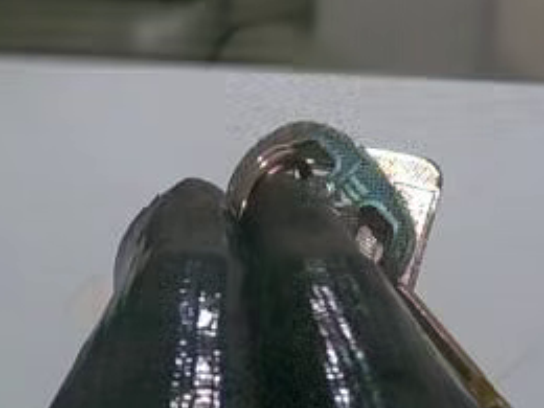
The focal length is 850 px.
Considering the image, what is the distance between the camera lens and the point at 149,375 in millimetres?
64

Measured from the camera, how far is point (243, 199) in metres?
0.096

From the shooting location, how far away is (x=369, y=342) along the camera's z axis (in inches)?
2.62

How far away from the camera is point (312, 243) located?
0.078 metres

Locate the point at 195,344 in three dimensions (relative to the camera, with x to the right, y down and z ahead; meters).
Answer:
(-0.006, 0.011, 0.066)

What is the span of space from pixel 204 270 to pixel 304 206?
1.9 centimetres

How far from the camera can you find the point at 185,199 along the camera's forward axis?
0.093m

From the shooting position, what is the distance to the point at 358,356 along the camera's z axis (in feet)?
0.215

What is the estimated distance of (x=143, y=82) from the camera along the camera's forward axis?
0.821 metres

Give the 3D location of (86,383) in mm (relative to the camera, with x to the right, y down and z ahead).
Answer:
(-15, 14, 65)

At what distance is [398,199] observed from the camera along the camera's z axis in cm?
11.3

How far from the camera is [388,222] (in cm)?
10.9

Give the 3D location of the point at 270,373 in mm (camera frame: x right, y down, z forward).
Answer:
(0, 13, 68)
